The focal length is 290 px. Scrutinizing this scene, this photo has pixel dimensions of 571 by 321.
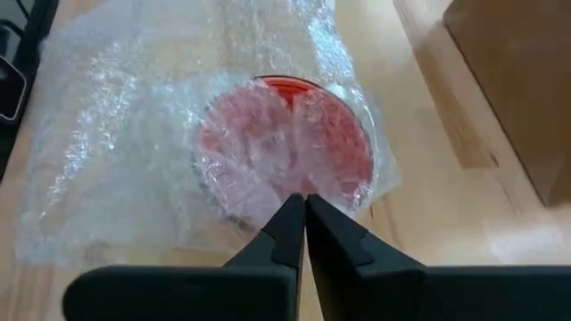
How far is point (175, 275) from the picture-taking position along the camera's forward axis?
0.111ft

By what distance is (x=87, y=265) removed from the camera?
0.178 m

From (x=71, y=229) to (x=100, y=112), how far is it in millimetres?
92

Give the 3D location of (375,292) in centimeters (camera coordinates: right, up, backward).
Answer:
(1.5, -2.1, -4.7)

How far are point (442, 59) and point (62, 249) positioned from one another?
1.335ft

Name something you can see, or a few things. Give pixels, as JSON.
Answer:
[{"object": "red mug", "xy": [285, 147]}]

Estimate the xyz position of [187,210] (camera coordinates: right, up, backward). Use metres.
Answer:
(-0.069, -0.035, -0.204)

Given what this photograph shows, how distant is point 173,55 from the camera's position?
264 millimetres

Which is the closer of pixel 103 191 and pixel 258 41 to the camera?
pixel 103 191

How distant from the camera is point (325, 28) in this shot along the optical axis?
32.6 centimetres

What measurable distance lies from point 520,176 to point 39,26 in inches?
18.43

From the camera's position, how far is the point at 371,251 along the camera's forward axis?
0.064 metres

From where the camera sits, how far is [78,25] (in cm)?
25.8

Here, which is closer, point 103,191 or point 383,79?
point 103,191

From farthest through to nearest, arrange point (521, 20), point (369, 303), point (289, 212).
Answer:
point (521, 20) → point (289, 212) → point (369, 303)

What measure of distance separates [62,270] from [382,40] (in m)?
0.363

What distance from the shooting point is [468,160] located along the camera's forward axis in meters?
0.280

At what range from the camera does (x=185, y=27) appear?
0.283 meters
